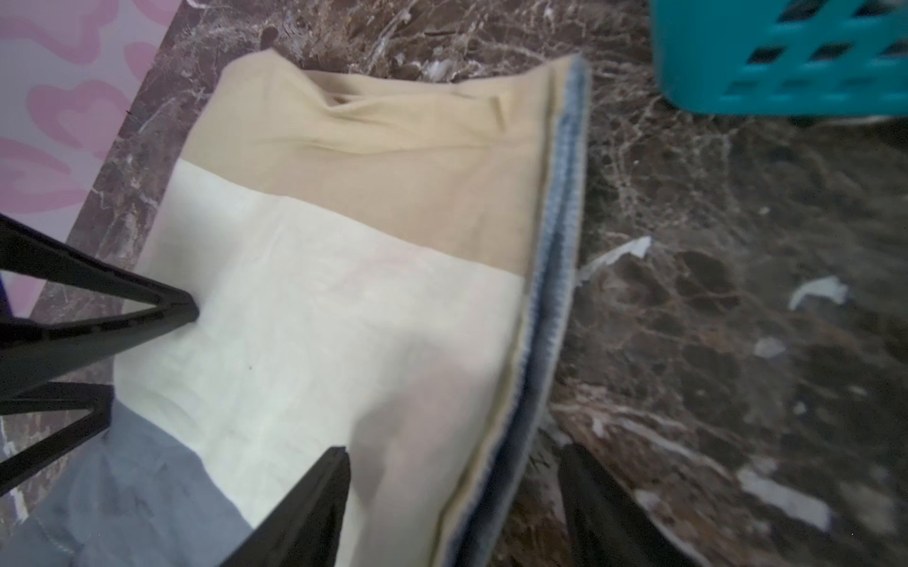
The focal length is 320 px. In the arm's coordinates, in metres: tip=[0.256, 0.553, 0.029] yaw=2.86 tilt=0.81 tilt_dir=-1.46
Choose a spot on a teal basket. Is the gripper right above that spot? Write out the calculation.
Teal basket: pixel (802, 57)
Where the gripper would land: (470, 453)
Offset right in the picture ≈ 0.090 m
Offset up in the picture ≈ 0.088 m
Picture right, in the arm's axes = (cos(yaw), sin(yaw)) = (cos(2.86), sin(2.86)) = (-0.961, 0.278)
Picture up, in the arm's axes = (-sin(yaw), cos(yaw)) = (-0.278, -0.961)
Move = offset right · picture right + offset up · picture up = 0.090 · (-0.961, 0.278) + 0.088 · (-0.278, -0.961) = (-0.111, -0.060) m
Goal = tip + move = (0.256, 0.553) + (-0.111, -0.060) = (0.145, 0.493) m
Distance to move = √((-0.111)² + (-0.060)²) = 0.126 m
Lined up (within 0.02 m)? 0.126 ≥ 0.02, so no
